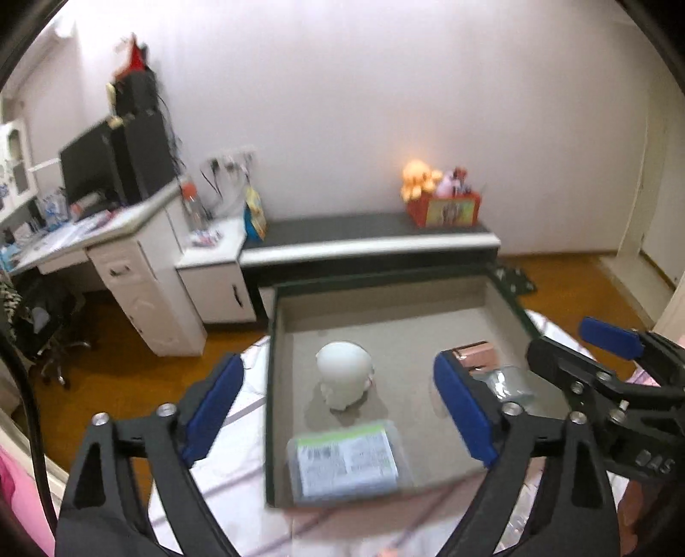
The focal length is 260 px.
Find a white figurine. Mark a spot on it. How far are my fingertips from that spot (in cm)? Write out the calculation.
Where the fingertips would meet: at (335, 351), depth ~ 13.1 cm
White figurine: at (346, 366), depth ~ 19.9 cm
Forward = object depth - fingertip depth = 19.9 - 13.1 = 6.8 cm
Right of the fingertips ~ 0.8 cm
Down from the fingertips ~ 3.1 cm
Distance = sqrt(forward**2 + right**2 + down**2) = sqrt(6.8**2 + 0.8**2 + 3.1**2) = 7.5 cm
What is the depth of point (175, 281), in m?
0.944
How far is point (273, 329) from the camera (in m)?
0.252
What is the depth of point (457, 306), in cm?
31.8
